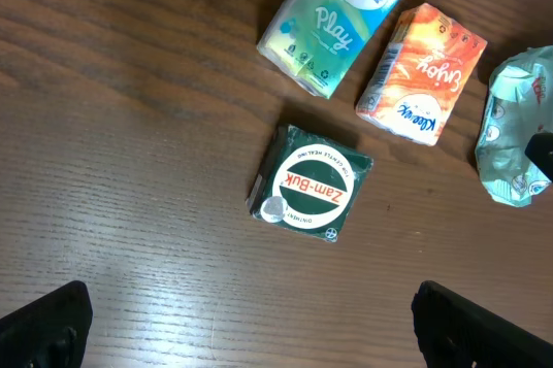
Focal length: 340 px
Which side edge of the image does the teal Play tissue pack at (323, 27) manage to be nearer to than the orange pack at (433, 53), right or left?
Left

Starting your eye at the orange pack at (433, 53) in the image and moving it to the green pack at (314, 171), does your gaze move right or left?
Left

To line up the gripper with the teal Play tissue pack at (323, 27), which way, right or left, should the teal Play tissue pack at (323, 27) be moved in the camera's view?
Left

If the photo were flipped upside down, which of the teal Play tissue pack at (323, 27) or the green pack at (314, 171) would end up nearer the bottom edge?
The teal Play tissue pack

